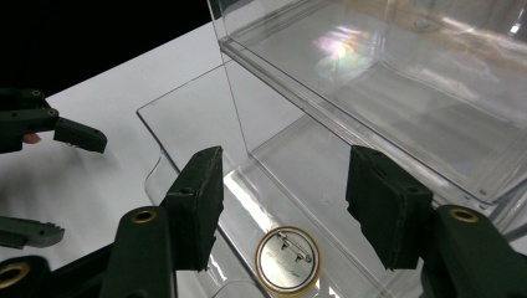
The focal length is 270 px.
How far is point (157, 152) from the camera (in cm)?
26.6
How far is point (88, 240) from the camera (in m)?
0.215
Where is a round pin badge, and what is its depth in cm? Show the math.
Pixel: (286, 260)
Edge pixels: (255, 261), (318, 261)
Span in the image = 318 - 255 = 63 px
Physical span ≈ 4.4 cm
Distance = focal length * physical span / span in the image = 270 * 4.4 / 63 = 18.9 cm
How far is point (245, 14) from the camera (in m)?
0.147
